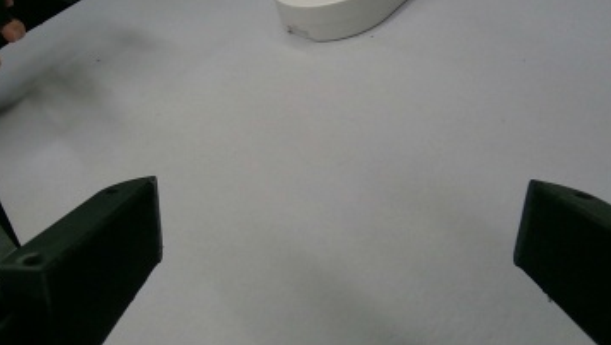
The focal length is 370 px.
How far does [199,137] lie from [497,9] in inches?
8.61

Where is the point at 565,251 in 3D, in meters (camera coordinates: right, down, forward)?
(0.054, 0.017, 0.078)

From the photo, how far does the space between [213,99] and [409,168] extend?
155 mm

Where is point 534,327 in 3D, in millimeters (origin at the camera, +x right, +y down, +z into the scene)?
(83, 56, 137)

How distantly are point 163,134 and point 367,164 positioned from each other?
0.15 metres

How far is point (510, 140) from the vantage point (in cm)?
18.5

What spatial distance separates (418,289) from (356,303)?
2.6 centimetres

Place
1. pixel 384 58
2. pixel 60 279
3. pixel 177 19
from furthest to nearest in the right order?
pixel 177 19, pixel 384 58, pixel 60 279

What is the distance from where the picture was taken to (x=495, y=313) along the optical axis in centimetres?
14.3

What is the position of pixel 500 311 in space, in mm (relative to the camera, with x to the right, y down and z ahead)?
(74, 53, 143)

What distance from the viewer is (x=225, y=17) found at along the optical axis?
345 millimetres

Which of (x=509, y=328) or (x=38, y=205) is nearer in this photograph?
(x=509, y=328)

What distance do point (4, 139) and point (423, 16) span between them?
0.37 metres

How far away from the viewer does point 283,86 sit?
0.26m

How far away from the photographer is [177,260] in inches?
7.74

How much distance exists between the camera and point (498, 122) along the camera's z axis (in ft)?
0.64

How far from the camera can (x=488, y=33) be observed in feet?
0.77

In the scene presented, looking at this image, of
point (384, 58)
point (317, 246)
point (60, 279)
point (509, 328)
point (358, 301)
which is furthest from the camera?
point (384, 58)

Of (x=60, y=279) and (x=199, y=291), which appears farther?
(x=199, y=291)

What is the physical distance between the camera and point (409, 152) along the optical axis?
0.20 metres

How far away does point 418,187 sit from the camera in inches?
7.25

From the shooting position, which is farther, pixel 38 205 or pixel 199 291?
pixel 38 205

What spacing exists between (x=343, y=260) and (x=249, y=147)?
0.10 metres
